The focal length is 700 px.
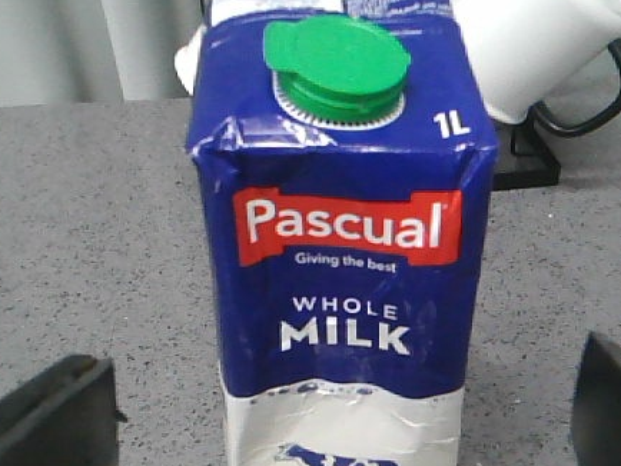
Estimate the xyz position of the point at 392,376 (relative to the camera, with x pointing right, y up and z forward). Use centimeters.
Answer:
(2.3, -4.1, 19.8)

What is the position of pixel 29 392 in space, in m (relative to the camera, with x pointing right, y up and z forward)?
(-0.039, -0.022, 0.100)

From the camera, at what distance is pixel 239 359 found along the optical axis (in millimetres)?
194

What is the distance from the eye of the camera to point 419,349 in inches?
7.49

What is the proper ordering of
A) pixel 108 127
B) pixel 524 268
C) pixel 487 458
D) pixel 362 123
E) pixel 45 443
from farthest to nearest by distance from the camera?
1. pixel 108 127
2. pixel 524 268
3. pixel 487 458
4. pixel 362 123
5. pixel 45 443

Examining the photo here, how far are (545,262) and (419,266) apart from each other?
272mm

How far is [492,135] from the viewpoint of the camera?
0.540 ft

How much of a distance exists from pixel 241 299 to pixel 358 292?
30 millimetres

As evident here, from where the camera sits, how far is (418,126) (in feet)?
0.542

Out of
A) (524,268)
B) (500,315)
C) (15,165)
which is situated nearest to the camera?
(500,315)

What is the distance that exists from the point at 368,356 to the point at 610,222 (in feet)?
1.028

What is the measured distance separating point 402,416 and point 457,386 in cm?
1.9

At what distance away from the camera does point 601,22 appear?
0.376 meters

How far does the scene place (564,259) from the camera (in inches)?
16.62

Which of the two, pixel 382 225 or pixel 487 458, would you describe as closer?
pixel 382 225

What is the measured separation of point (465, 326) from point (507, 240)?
0.869ft

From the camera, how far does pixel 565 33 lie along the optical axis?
38.1 centimetres

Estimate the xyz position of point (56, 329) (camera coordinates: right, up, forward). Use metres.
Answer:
(-0.139, -0.053, 0.396)

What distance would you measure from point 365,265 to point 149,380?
0.715 feet

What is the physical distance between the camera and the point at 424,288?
0.583 ft

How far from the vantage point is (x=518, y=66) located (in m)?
0.398

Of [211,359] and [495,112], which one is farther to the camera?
[495,112]

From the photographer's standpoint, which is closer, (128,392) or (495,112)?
(128,392)
